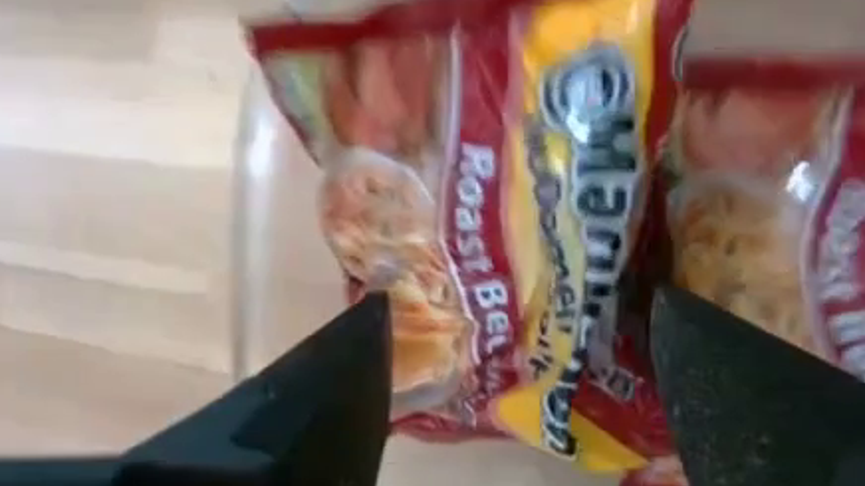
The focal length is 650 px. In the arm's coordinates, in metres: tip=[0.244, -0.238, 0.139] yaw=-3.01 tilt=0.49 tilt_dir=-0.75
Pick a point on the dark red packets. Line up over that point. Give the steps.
Dark red packets: at (542, 175)
Where the gripper would land: (565, 301)
Gap right in the picture ≈ -0.005 m
Gap up in the picture ≈ 0.030 m
Picture right, in the arm's axes = (cos(yaw), sin(yaw)) = (cos(-3.01), sin(-3.01)) = (-0.991, -0.131)
Picture up, in the arm's axes = (-sin(yaw), cos(yaw)) = (0.131, -0.991)
Move = gap right · picture right + gap up · picture up = -0.005 · (-0.991, -0.131) + 0.030 · (0.131, -0.991) = (0.009, -0.029) m
Goal = tip + move = (0.244, -0.238) + (0.009, -0.029) = (0.253, -0.267) m
Length of the move = √(0.009² + (-0.029)²) = 0.030 m
Lined up to begin with (within 0.02 m)? 0.030 ≥ 0.02, so no
